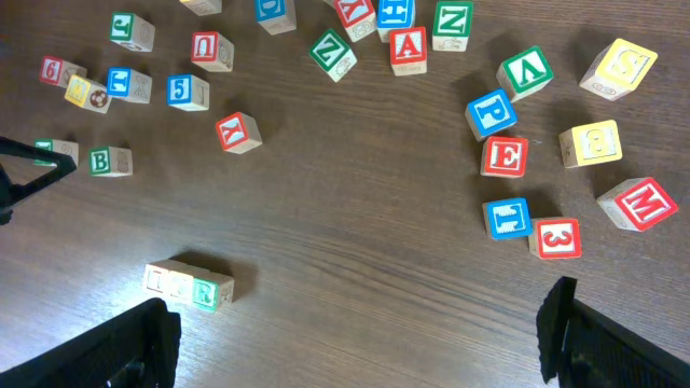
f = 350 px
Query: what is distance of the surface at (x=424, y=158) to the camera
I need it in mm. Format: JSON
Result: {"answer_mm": 326}
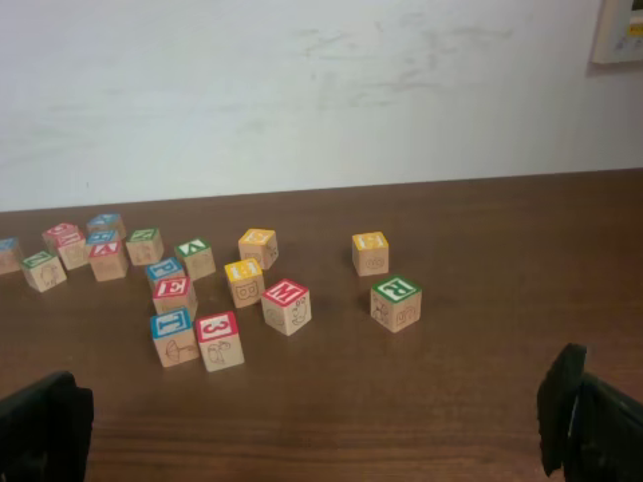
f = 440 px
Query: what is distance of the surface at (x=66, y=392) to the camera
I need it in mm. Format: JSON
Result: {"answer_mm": 81}
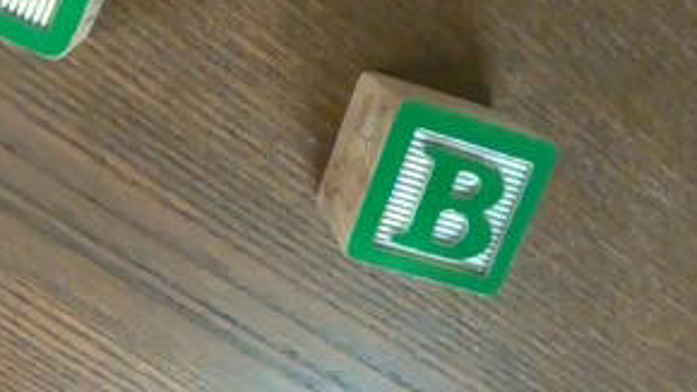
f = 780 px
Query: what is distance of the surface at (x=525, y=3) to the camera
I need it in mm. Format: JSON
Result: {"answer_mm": 162}
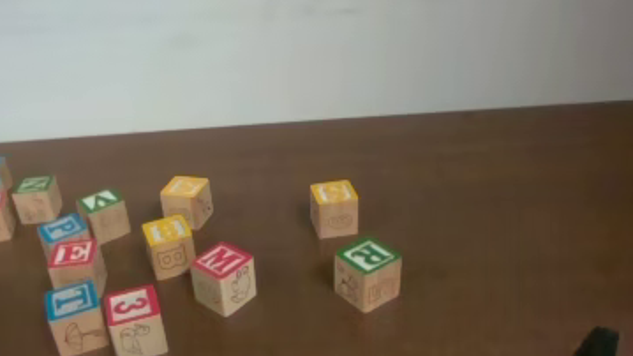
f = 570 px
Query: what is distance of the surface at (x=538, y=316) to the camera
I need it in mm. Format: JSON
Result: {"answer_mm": 360}
